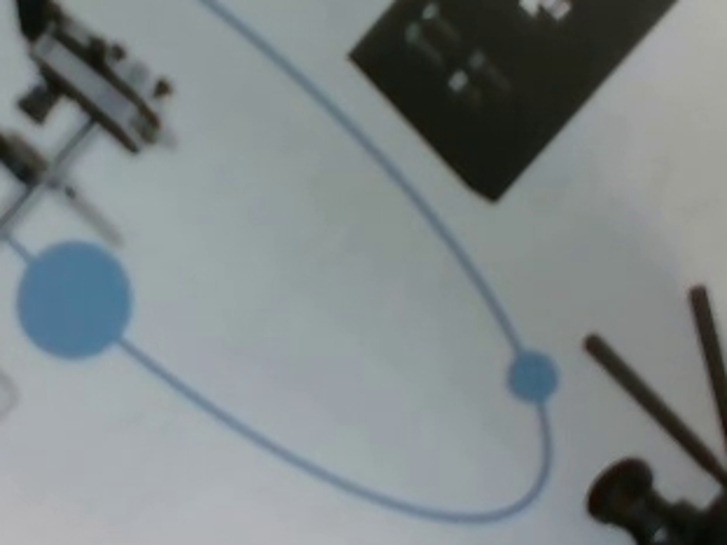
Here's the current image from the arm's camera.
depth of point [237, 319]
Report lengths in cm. 13.3 centimetres.
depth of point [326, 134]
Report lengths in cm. 13.3 centimetres.
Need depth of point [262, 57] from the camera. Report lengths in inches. 5.3 inches.
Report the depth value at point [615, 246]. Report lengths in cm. 13.2 centimetres.
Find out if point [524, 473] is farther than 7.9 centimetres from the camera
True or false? True.
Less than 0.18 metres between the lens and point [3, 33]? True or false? True.
